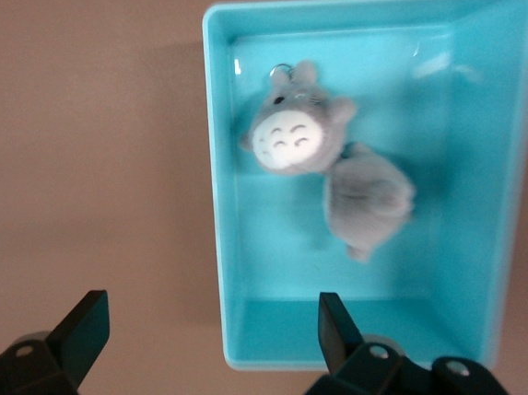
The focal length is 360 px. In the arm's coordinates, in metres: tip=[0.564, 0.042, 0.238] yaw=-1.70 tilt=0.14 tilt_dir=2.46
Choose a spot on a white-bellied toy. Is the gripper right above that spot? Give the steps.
White-bellied toy: at (288, 133)
Spot straight below the gripper: (242, 188)
Offset right in the image ≈ 0.046 m
Offset up in the image ≈ 0.068 m
Image right, in the arm's axes = (cos(yaw), sin(yaw)) = (cos(-1.70), sin(-1.70)) = (-0.129, -0.992)
Image up, in the arm's axes = (-sin(yaw), cos(yaw)) = (0.992, -0.129)
Move = offset right × image right + offset up × image up = 0.046 × (-0.129, -0.992) + 0.068 × (0.992, -0.129) = (0.062, -0.054) m
New position = tip + move = (0.564, 0.042) + (0.062, -0.054) = (0.626, -0.012) m
Distance to move = √(0.062² + (-0.054)²) = 0.082 m
Lined up (within 0.02 m)? 0.082 ≥ 0.02, so no
